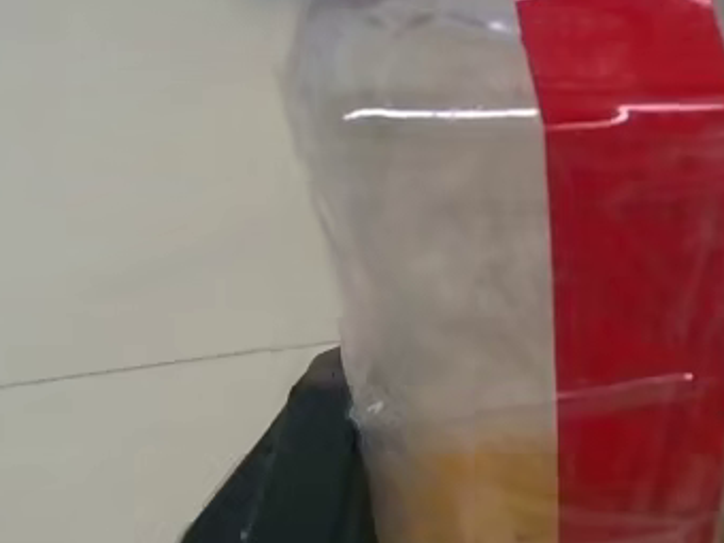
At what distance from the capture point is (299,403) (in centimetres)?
7.5

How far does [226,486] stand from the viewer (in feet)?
0.223

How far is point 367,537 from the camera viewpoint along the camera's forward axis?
0.068 m

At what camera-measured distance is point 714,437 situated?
6.0cm

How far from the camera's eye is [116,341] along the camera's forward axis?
0.237m

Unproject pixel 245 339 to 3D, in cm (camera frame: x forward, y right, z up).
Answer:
(23.0, -3.0, -1.8)

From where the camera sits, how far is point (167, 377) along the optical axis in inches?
8.80

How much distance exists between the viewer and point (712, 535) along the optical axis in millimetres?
63

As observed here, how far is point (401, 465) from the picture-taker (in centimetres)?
6.8

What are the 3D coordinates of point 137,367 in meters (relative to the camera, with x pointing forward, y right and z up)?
(0.228, -0.058, -0.025)

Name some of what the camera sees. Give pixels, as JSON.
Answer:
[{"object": "shiny red label strip", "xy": [627, 305]}]
